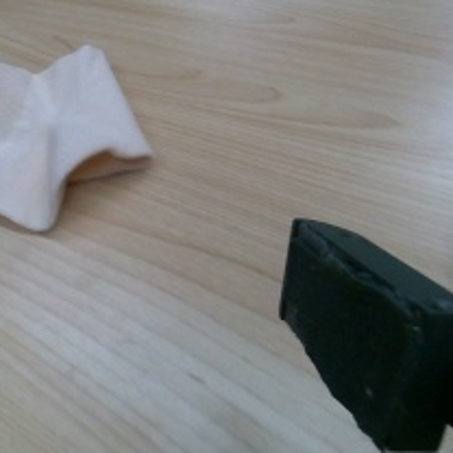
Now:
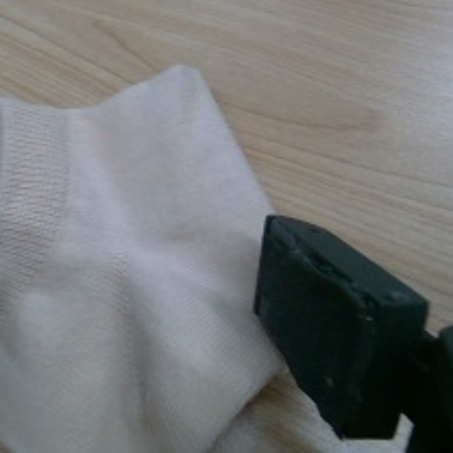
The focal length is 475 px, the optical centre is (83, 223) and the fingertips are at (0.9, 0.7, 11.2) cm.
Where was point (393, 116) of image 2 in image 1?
[208, 72]
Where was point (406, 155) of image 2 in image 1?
[212, 88]
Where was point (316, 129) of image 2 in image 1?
[167, 79]
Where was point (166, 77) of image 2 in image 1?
[81, 52]
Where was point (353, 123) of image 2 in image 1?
[186, 75]
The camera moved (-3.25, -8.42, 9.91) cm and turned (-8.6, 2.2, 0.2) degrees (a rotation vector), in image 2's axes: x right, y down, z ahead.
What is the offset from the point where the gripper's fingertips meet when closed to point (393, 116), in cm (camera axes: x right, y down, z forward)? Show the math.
In image 1: (208, 72)
Lens distortion: small
With the camera's turn undone = (208, 72) rotated by (8.6, -2.2, -0.2) degrees = (195, -10)
Disparity in x = 195 − 393 = -198 px
Pixels from centre = 195 − 83 = 112 px
Depth = (focal length × move right − pixels from centre × move ahead) ÷ disparity = (475 × (-3.25) − 112 × 9.91) ÷ (-198) = (-1543.75 − 1109.92) ÷ (-198) = -2653.67 ÷ (-198) = 13.4 cm
Right of the camera = (x − centre x) × depth ÷ focal length = (393 − 83) × 13.4 ÷ 475 = 8.7 cm
Down from the camera = (y − centre y) × depth ÷ focal length = (116 − 223) × 13.4 ÷ 475 = -3.0 cm
Offset = (right, down, depth) − fingertips = (8.7, -3.0, 13.4) − (0.9, 0.7, 11.2) = (7.8, -3.7, 2.2) cm
Between the fingers? no
